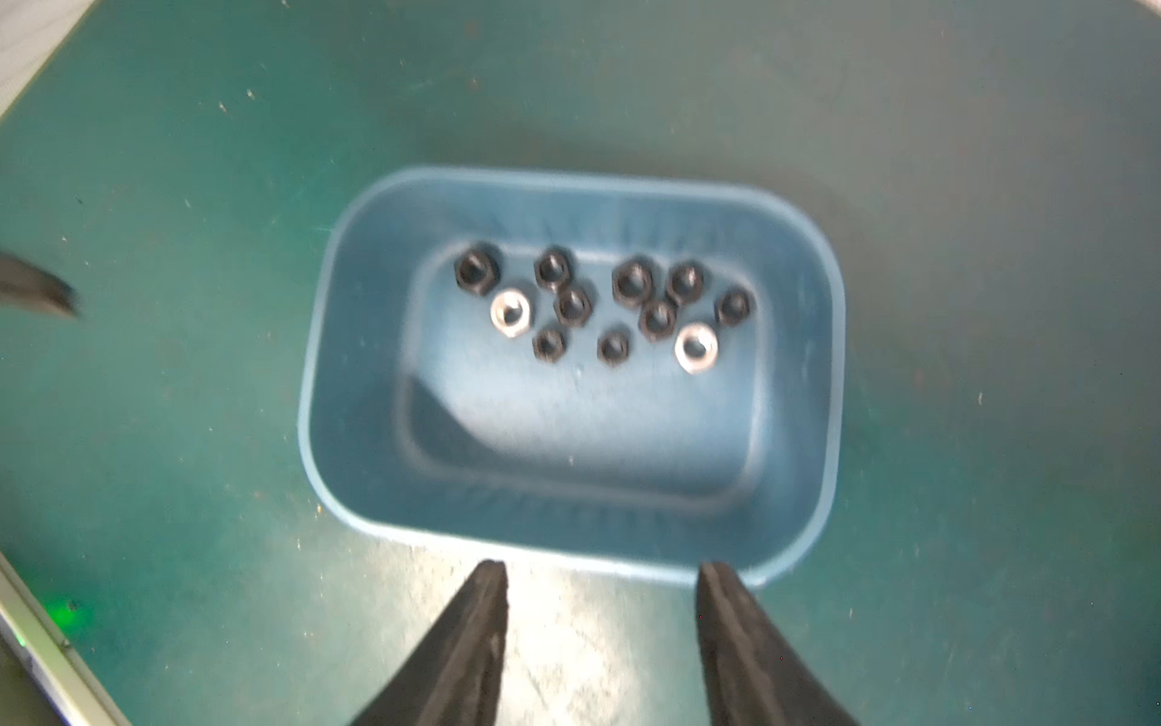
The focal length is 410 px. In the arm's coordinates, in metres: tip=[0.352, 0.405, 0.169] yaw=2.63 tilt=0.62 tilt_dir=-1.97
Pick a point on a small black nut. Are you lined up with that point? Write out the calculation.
Small black nut: pixel (731, 308)
Going straight down, the gripper lands at: (611, 488)
Error right in the picture ≈ 0.073 m
Error up in the picture ≈ 0.099 m
Picture right, in the arm's axes = (cos(yaw), sin(yaw)) = (cos(2.63), sin(2.63)) = (-0.872, 0.490)
Picture up, in the arm's axes = (-sin(yaw), cos(yaw)) = (-0.490, -0.872)
Move = error right × picture right + error up × picture up = 0.073 × (-0.872, 0.490) + 0.099 × (-0.490, -0.872) = (-0.112, -0.051) m
Goal = tip + move = (0.352, 0.405) + (-0.112, -0.051) = (0.240, 0.354) m
Length of the move = √((-0.112)² + (-0.051)²) = 0.123 m
Lined up (within 0.02 m)? 0.123 ≥ 0.02, so no
